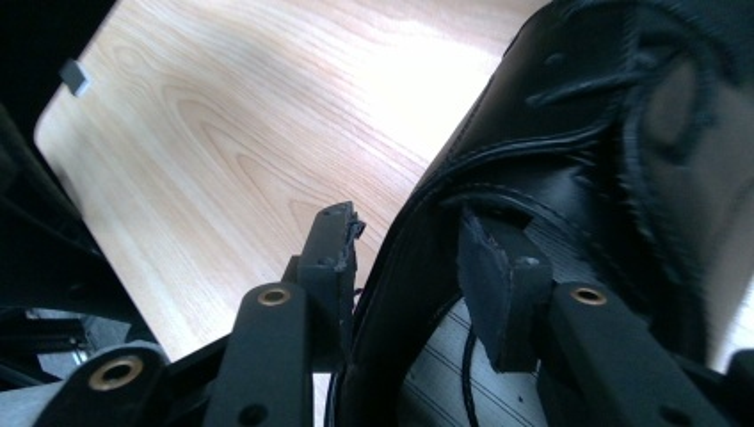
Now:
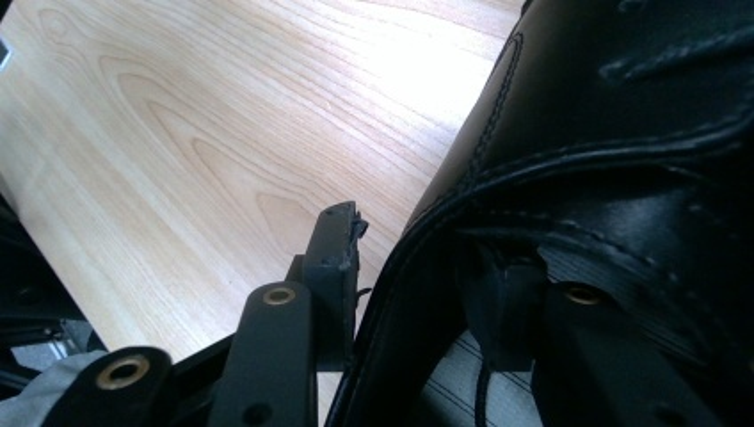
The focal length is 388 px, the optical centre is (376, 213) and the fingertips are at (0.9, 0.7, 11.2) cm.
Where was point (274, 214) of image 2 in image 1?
[304, 218]
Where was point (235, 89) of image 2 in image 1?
[276, 115]
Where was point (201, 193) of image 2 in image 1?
[243, 199]
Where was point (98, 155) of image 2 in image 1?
[156, 167]
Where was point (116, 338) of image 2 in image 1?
[160, 323]
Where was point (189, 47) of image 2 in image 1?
[239, 79]
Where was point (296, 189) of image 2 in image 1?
[323, 197]
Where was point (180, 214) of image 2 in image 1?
[223, 217]
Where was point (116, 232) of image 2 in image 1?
[167, 231]
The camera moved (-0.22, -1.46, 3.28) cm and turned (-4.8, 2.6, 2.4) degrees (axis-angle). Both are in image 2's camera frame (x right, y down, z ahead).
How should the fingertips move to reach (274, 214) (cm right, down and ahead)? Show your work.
Match in image 1: (304, 218)
Lens distortion: small
Without the rotation = (304, 218) rotated by (4.8, -2.6, -2.4) degrees = (285, 189)
Parallax in y = 189 - 214 = -25 px
Pixels from centre = 189 - 213 = -24 px
Depth = (focal length * move down - pixels from centre * move ahead) / parallax = (388 * (-1.46) - (-24) * 3.28) / (-25) = (-566.48 - (-78.72)) / (-25) = -487.76 / (-25) = 19.5 cm
Right of the camera = (x - centre x) * depth / focal length = (274 - 376) * 19.5 / 388 = -5.1 cm
Down from the camera = (y - centre y) * depth / focal length = (214 - 213) * 19.5 / 388 = 0.1 cm
From the fingertips = (right, down, depth) - fingertips = (-5.1, 0.1, 19.5) - (0.9, 0.7, 11.2) = (-6.0, -0.6, 8.3) cm
Would the fingertips close on that exact spot? no
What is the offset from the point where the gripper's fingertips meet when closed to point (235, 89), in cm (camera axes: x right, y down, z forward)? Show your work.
Match in image 1: (276, 115)
Lens distortion: small, but the parallax is too slight for a reliable depth
Estimated depth ~ 21.4 cm
Right of the camera = (x - centre x) * depth / focal length = (235 - 376) * 21.4 / 388 = -7.8 cm
Down from the camera = (y - centre y) * depth / focal length = (89 - 213) * 21.4 / 388 = -6.8 cm
From the fingertips = (right, down, depth) - fingertips = (-7.8, -6.8, 21.4) - (0.9, 0.7, 11.2) = (-8.7, -7.5, 10.2) cm
Would the fingertips close on that exact spot? no
